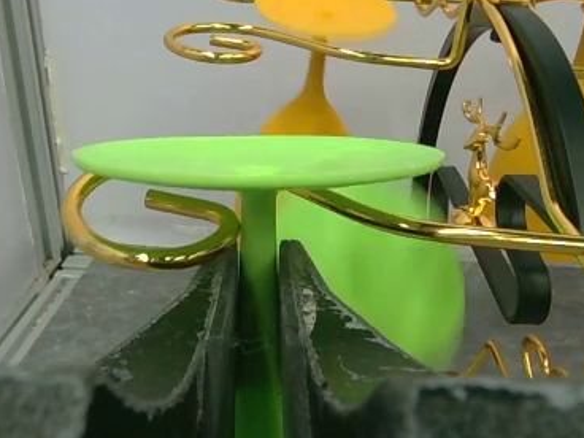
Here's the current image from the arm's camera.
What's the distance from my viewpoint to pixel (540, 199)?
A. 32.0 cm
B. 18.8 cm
B
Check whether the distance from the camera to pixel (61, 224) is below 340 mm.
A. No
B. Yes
A
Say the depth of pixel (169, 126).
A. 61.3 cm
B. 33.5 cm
A
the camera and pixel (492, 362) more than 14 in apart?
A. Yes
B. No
A
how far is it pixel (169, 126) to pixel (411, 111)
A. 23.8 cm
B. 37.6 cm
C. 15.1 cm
A
